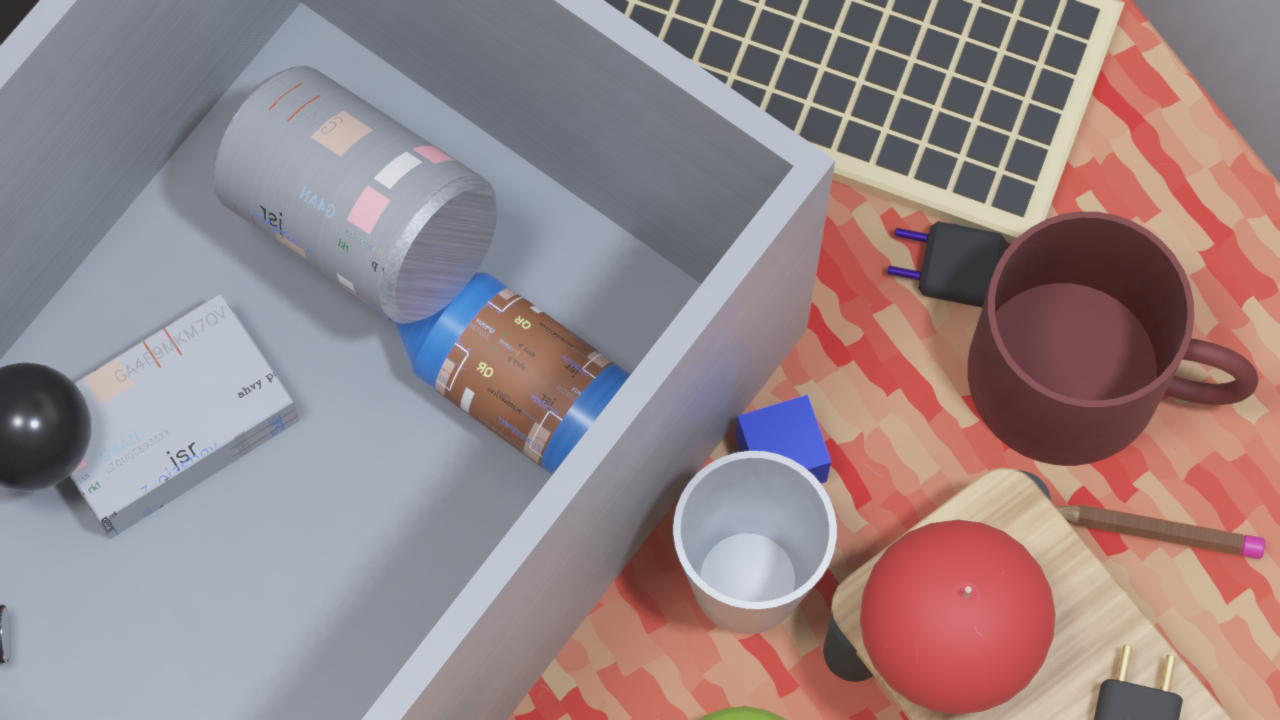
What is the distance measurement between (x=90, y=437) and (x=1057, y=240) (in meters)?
0.437

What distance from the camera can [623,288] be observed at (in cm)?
159.5

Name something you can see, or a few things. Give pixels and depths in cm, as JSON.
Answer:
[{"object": "mug", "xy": [1089, 340], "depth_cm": 158.8}, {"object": "can", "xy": [354, 193], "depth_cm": 148.2}]

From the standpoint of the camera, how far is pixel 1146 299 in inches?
61.55

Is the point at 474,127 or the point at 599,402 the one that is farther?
the point at 474,127

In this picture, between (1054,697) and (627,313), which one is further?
(627,313)

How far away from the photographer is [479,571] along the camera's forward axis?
52.38 inches

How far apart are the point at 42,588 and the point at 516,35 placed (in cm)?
33.4

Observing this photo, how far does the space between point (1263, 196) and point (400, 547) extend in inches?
17.15

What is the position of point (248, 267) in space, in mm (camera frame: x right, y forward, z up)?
(-182, 1597, 43)

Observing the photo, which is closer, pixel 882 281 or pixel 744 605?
pixel 744 605

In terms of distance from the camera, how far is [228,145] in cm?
151.1

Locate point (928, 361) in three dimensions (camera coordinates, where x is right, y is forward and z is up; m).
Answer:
(0.133, 1.588, -0.001)

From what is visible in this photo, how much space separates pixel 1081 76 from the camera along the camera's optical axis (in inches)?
63.63

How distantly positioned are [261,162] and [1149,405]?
1.327 feet

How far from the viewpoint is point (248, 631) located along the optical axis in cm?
154.5

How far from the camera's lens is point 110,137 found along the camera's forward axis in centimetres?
153.0

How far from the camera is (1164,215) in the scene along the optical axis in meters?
1.611
